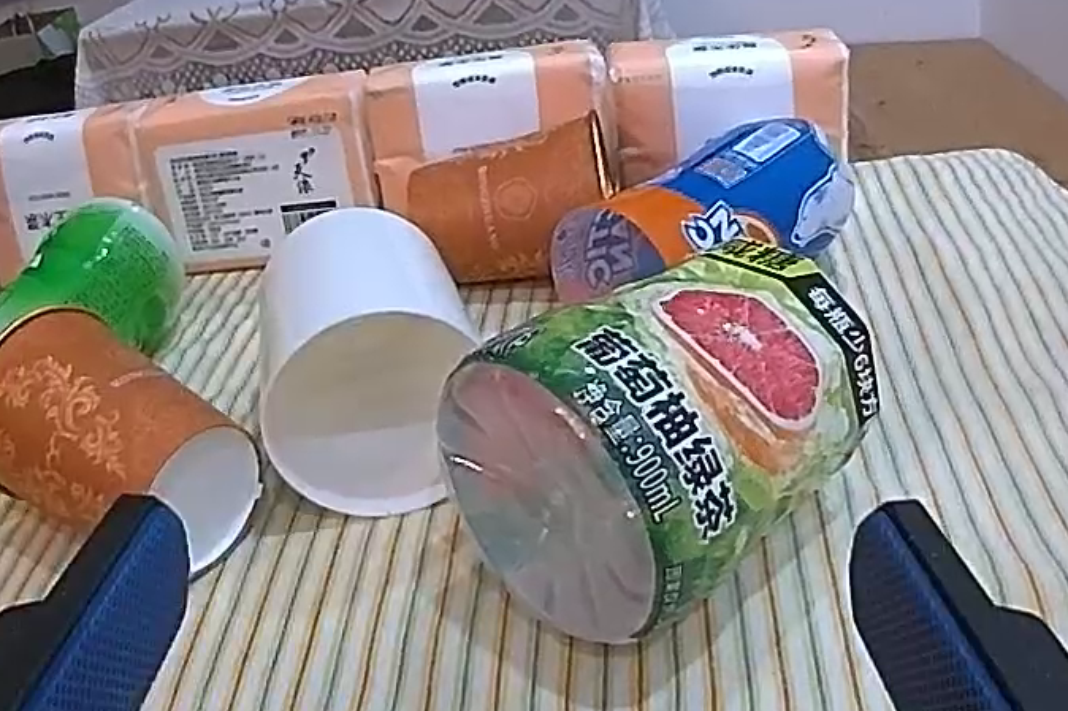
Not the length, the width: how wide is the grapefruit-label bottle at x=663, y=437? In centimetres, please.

roughly 7.4 centimetres

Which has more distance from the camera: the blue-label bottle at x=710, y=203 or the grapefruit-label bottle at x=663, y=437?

the blue-label bottle

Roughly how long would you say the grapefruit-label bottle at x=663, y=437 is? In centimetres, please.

roughly 12.3 centimetres

